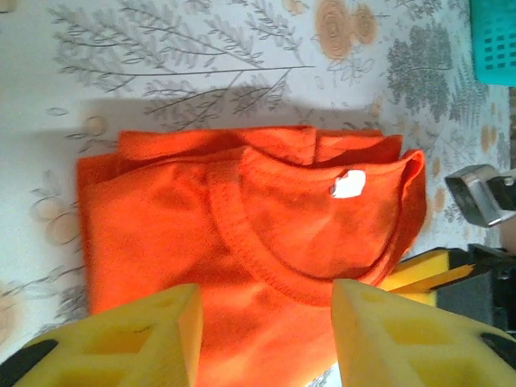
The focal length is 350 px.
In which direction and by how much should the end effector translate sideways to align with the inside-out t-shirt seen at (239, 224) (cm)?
Should be 1.1 cm left.
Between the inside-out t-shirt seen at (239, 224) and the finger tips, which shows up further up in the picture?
In the picture, the inside-out t-shirt seen at (239, 224) appears further up.
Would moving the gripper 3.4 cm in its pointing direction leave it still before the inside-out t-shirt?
Yes.
